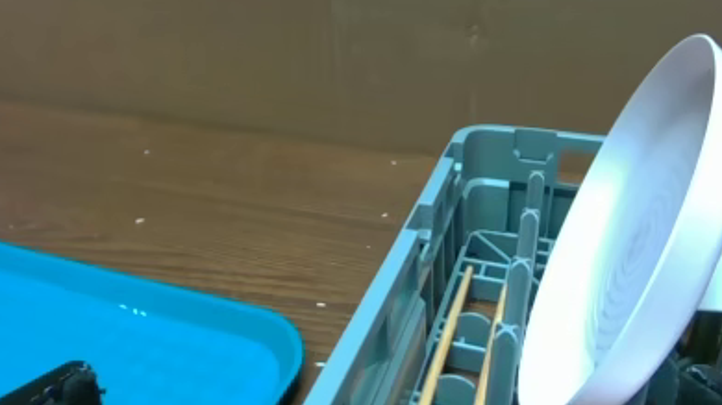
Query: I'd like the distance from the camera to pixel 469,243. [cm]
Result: Roughly 45.1 cm.
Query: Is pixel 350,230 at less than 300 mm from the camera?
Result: No.
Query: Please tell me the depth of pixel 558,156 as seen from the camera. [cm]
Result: Roughly 42.3 cm.
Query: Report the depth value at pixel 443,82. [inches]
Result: Roughly 24.1 in.
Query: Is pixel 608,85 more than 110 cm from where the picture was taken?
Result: No.
